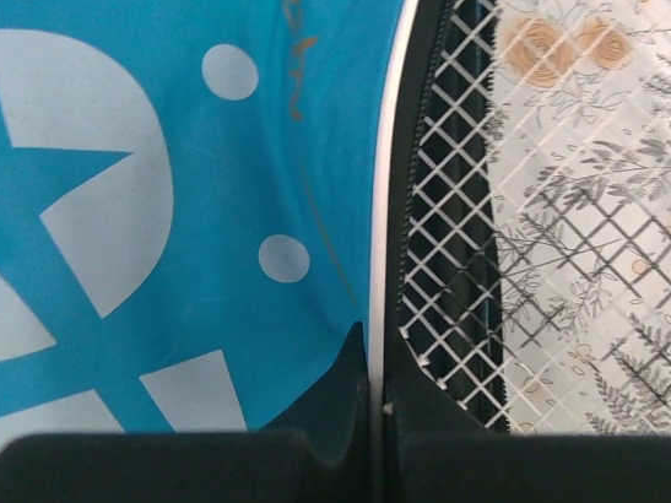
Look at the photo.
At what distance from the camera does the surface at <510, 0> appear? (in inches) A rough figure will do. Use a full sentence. Looking through the camera, the surface at <510, 0> is about 11 in away.
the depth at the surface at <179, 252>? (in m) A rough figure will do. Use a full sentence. The estimated depth of the surface at <179, 252> from the camera is 0.24 m.
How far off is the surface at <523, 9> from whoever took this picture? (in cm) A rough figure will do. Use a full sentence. The depth of the surface at <523, 9> is 28 cm.
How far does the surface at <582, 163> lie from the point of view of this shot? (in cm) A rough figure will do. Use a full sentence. The surface at <582, 163> sits 27 cm from the camera.
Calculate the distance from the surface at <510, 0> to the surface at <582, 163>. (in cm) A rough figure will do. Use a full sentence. The straight-line distance between the surface at <510, 0> and the surface at <582, 163> is 10 cm.
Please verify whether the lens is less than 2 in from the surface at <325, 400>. no
